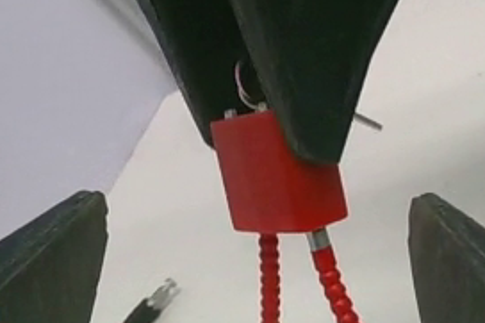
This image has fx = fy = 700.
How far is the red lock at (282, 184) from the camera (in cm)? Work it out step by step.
Real span ≈ 2.9 cm
Edge pixels: (265, 111), (294, 232)
Span in pixels = √((294 - 265)² + (232 - 111)²) = 124 px
Distance from the camera = focal length × real span / span in pixels = 700 × 2.9 / 124 = 16.4 cm
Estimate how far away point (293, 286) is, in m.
0.444
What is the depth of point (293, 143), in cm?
15.6
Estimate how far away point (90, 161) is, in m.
0.766
